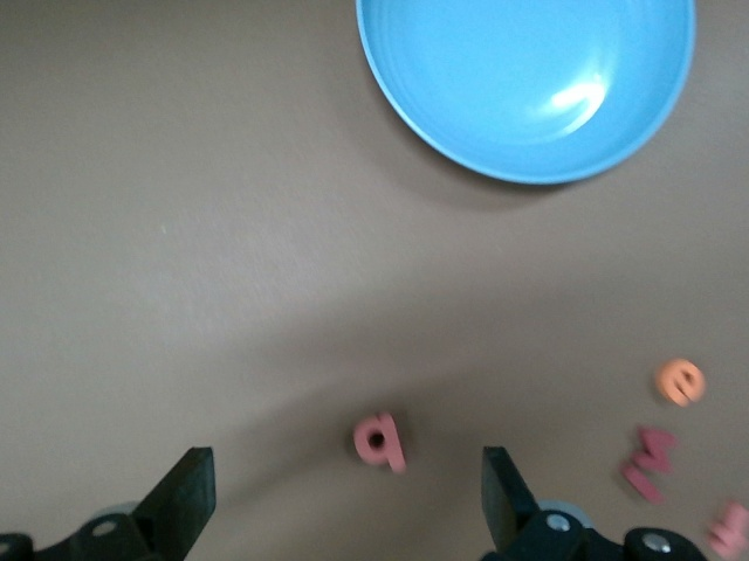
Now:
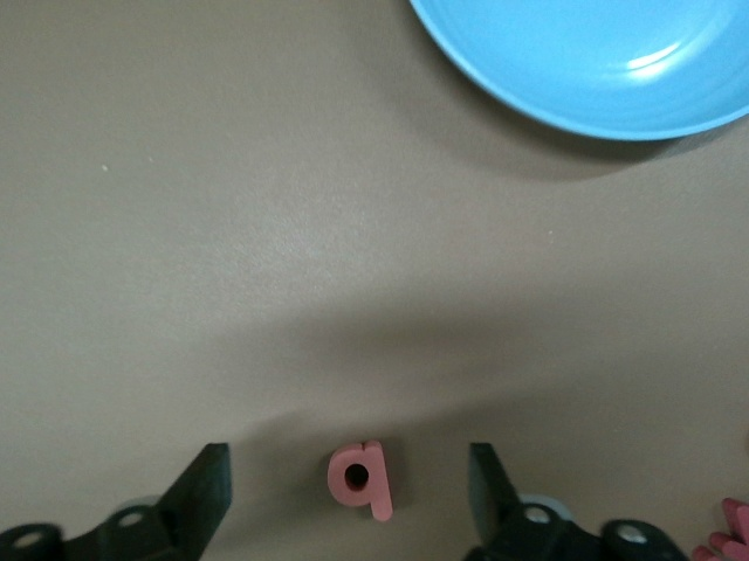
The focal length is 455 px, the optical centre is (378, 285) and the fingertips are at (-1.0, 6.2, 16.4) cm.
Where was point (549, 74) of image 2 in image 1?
[489, 136]
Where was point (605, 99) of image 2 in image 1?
[529, 151]
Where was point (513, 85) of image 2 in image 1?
[463, 147]
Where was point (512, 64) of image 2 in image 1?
[461, 131]
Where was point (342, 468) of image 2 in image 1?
[365, 435]
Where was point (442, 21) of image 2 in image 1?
[405, 100]
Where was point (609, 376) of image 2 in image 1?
[552, 349]
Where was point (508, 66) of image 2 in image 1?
[458, 132]
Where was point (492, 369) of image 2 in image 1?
[466, 350]
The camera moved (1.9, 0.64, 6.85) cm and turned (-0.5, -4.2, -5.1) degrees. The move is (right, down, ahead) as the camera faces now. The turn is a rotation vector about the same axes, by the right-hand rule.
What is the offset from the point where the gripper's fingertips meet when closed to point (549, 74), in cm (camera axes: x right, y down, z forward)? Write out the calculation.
Match in image 1: (489, 136)
Lens distortion: small
Without the rotation = (489, 136) rotated by (0.5, 4.2, 5.1) degrees = (539, 140)
Shift in y = 140 - 74 = 66 px
Pixels from centre = 140 - 285 = -145 px
Depth = (focal length * move down - pixels from centre * move ahead) / shift = (455 * 0.64 - (-145) * 6.85) / 66 = (291.2 - (-993.25)) / 66 = 1284.45 / 66 = 19.5 cm
Right of the camera ≈ 7.4 cm
Down from the camera ≈ -9.1 cm
From the fingertips = (right, down, depth) - fingertips = (7.4, -9.1, 19.5) - (-1.0, 6.2, 16.4) = (8.4, -15.3, 3.1) cm
Would closing now pinch that exact spot? no
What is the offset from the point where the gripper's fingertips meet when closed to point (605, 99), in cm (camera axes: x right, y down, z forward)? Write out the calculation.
Match in image 1: (529, 151)
Lens distortion: small
Without the rotation = (529, 151) rotated by (0.5, 4.2, 5.1) degrees = (579, 159)
Shift in y = 159 - 99 = 60 px
Pixels from centre = 159 - 285 = -126 px
Depth = (focal length * move down - pixels from centre * move ahead) / shift = (455 * 0.64 - (-126) * 6.85) / 60 = (291.2 - (-863.1)) / 60 = 1154.3 / 60 = 19.2 cm
Right of the camera = (x - centre x) * depth / focal length = (605 - 378) * 19.2 / 455 = 9.6 cm
Down from the camera = (y - centre y) * depth / focal length = (99 - 285) * 19.2 / 455 = -7.8 cm
From the fingertips = (right, down, depth) - fingertips = (9.6, -7.8, 19.2) - (-1.0, 6.2, 16.4) = (10.6, -14.0, 2.8) cm
Would closing now pinch that exact spot? no
